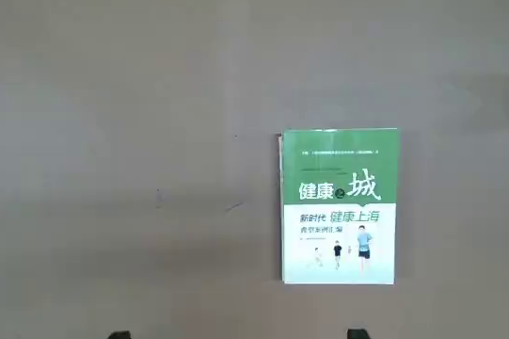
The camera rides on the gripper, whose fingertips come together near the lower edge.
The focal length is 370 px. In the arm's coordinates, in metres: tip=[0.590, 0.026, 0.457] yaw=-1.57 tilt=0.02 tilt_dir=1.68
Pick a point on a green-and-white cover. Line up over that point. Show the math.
Green-and-white cover: at (338, 173)
Spot straight below the gripper: (262, 205)
Gap right in the picture ≈ 0.116 m
Gap up in the picture ≈ 0.053 m
Picture right, in the arm's axes = (cos(yaw), sin(yaw)) = (cos(-1.57), sin(-1.57)) = (0.001, -1.000)
Picture up, in the arm's axes = (-sin(yaw), cos(yaw)) = (1.000, 0.001)
Move = gap right × picture right + gap up × picture up = 0.116 × (0.001, -1.000) + 0.053 × (1.000, 0.001) = (0.053, -0.116) m
Target = tip + move = (0.590, 0.026) + (0.053, -0.116) = (0.643, -0.090) m
Length of the move = √(0.053² + (-0.116)²) = 0.128 m
Lined up before moving (within 0.02 m)? 0.128 ≥ 0.02, so no
